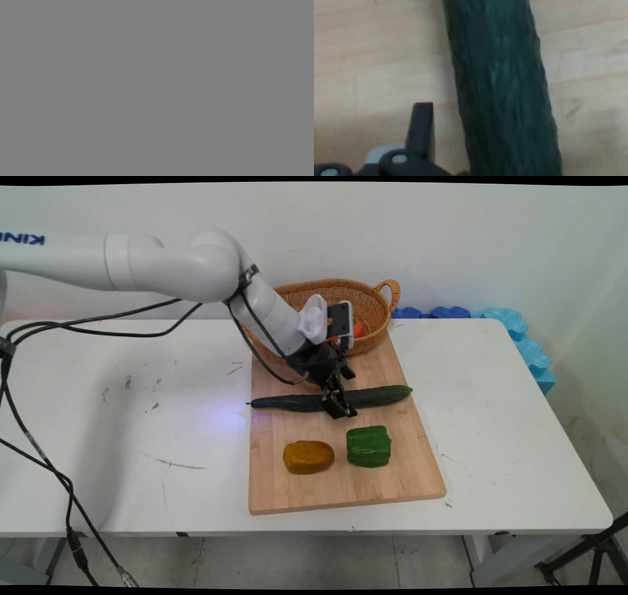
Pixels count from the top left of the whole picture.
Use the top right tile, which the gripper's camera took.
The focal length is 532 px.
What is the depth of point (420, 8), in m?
0.25
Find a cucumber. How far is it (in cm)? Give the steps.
Pixel: (494, 46)
Opposite edges: (448, 34), (533, 17)
Size in pixels = √((533 - 448)² + (34 - 17)²) = 87 px
Real size ≈ 3.4 cm
Depth = focal length × real size / size in pixels = 532 × 3.4 / 87 = 20.8 cm
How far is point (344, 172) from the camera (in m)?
0.13
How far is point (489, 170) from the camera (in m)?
0.20
